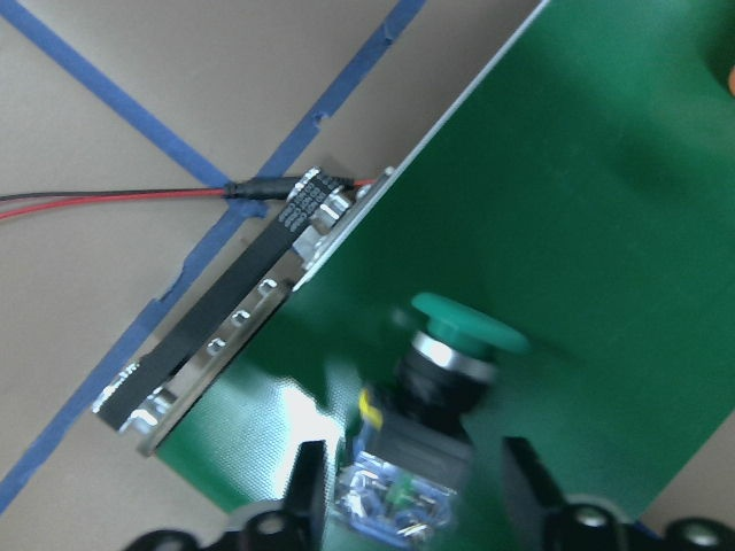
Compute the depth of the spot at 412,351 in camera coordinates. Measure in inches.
7 in
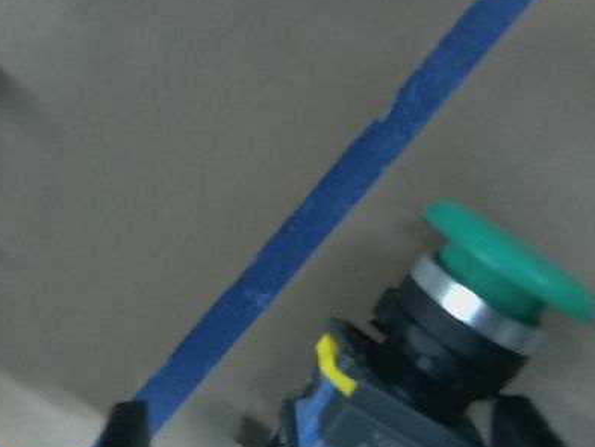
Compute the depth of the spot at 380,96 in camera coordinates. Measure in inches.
6 in
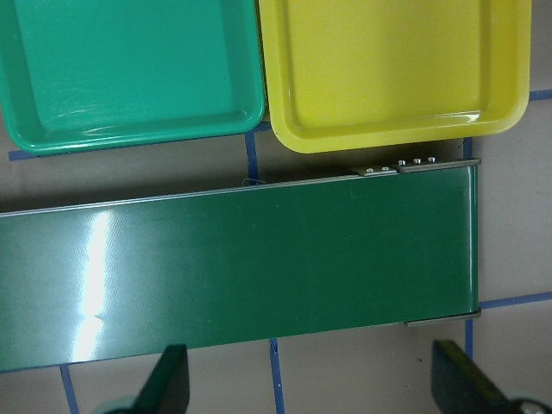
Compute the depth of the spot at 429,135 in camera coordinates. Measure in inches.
16 in
